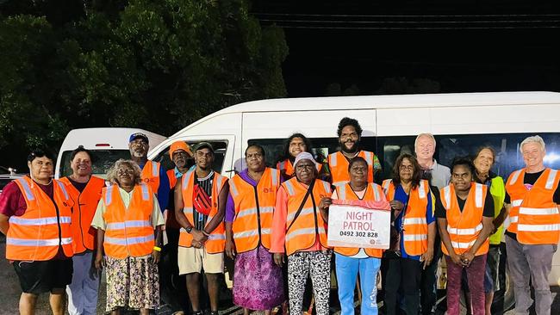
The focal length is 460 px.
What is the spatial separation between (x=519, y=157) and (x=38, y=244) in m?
5.26

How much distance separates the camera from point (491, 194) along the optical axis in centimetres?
467

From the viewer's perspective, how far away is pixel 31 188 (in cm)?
443

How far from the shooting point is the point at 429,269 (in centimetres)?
478

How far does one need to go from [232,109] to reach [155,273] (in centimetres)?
225

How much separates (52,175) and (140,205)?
903 mm

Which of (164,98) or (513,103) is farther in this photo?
(164,98)

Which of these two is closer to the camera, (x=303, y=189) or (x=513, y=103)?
(x=303, y=189)

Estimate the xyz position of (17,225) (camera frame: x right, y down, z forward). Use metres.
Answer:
(-2.48, 0.65, 4.39)

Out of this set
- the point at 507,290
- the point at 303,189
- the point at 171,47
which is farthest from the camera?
the point at 171,47

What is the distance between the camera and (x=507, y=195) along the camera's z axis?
486cm

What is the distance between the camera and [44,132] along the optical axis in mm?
14375

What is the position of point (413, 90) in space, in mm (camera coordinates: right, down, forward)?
(9531, -4781, 33281)

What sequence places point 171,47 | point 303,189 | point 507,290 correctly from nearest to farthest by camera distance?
point 303,189
point 507,290
point 171,47

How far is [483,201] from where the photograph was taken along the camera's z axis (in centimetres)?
446

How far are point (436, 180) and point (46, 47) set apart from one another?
12679mm

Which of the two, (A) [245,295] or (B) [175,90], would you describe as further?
(B) [175,90]

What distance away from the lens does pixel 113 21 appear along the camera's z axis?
14.9 meters

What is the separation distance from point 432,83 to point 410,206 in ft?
102

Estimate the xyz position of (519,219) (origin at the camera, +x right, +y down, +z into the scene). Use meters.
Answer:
(2.45, 0.63, 4.76)

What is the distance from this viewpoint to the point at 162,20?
13695mm

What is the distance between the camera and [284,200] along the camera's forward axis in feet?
14.9

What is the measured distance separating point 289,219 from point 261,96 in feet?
44.8
